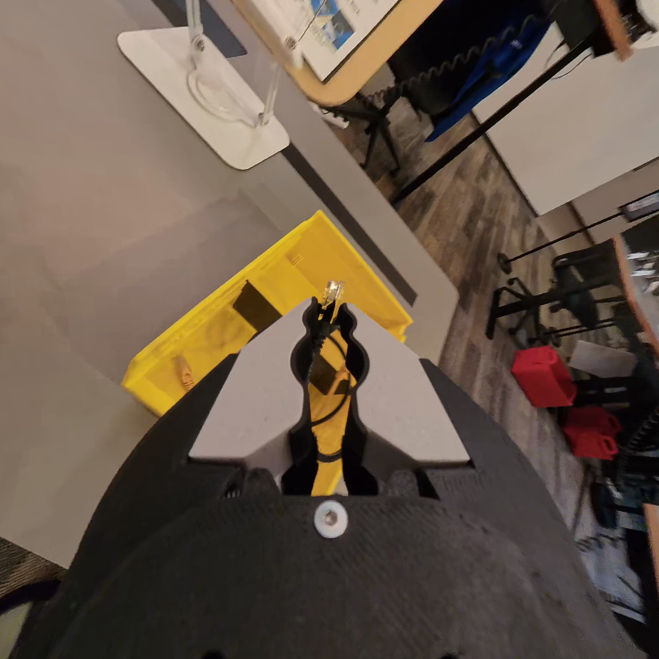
Q: How much distance separates the camera from the point at 245,298?
A: 1.1 feet
Q: how about the point at 435,22, is it farther than 10 feet from the camera
(yes/no)
A: no
Q: How far does the camera sit from the point at 620,357?
A: 8.4 feet
Q: More than 4 feet between the camera and the point at 585,426? (yes/no)
A: yes
Q: Find the depth of the point at 636,415.
A: 7.9 feet
Q: For this photo, is the point at 119,239 or the point at 547,392 closer to the camera?
A: the point at 119,239
